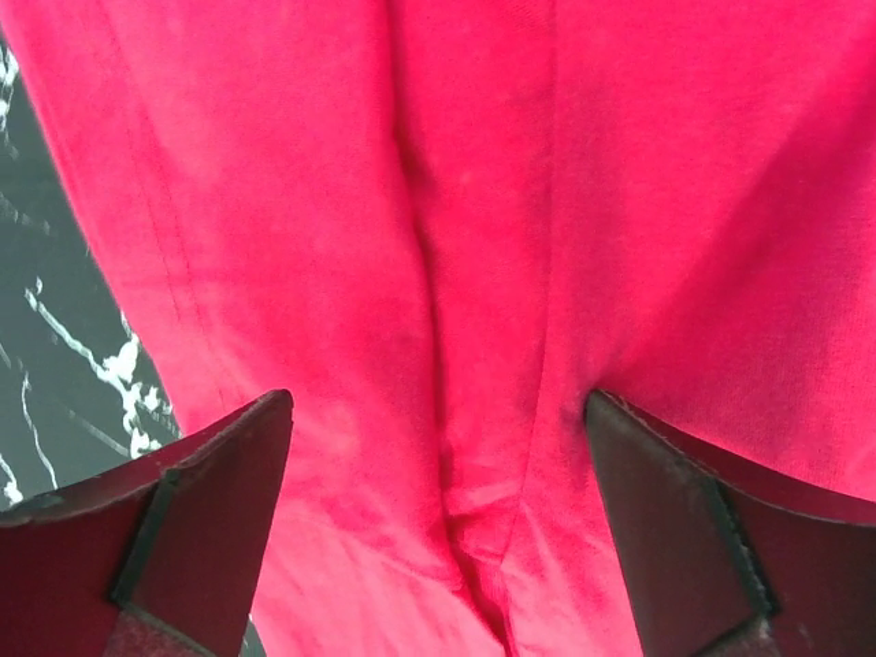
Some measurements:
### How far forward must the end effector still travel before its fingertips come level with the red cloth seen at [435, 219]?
Around 0.029 m.

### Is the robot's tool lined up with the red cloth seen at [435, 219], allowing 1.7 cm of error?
No.

